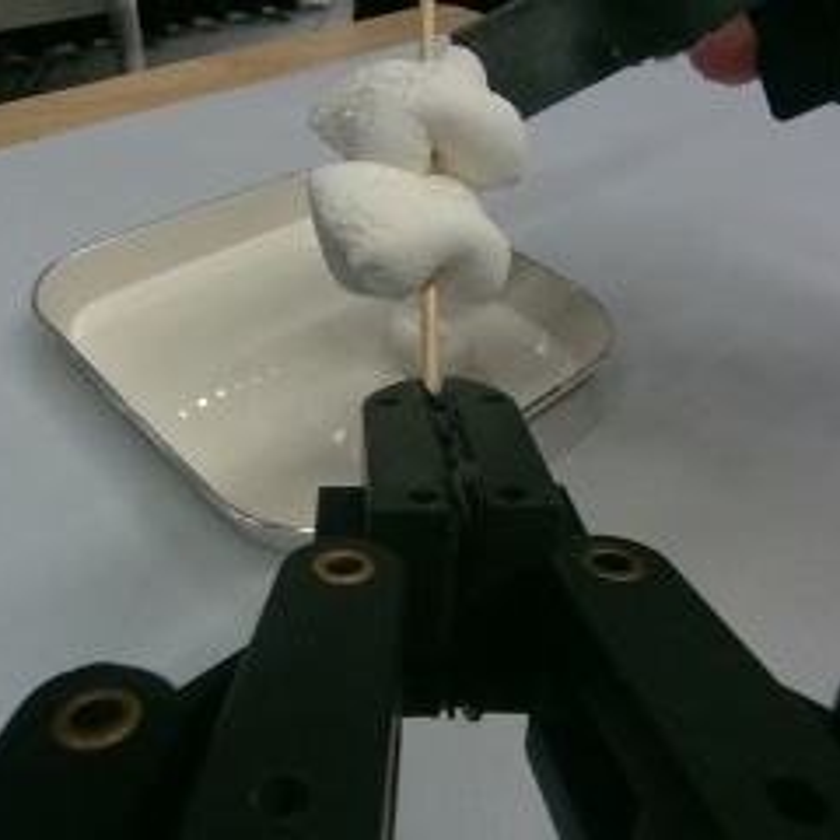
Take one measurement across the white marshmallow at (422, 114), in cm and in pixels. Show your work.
Real span ≈ 2.4 cm
Opposite edges: (411, 169), (434, 63)
Span in pixels = √((434 − 411)² + (169 − 63)²) = 108 px
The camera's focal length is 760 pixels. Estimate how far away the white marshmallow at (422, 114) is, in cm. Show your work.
Depth = focal length × real span / span in pixels = 760 × 2.4 / 108 = 16.9 cm
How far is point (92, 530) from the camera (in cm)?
20.2
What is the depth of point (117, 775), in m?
0.05
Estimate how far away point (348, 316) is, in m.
0.27
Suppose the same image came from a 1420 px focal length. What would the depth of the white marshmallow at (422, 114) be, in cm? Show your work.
Depth = focal length × real span / span in pixels = 1420 × 2.4 / 108 = 31.6 cm
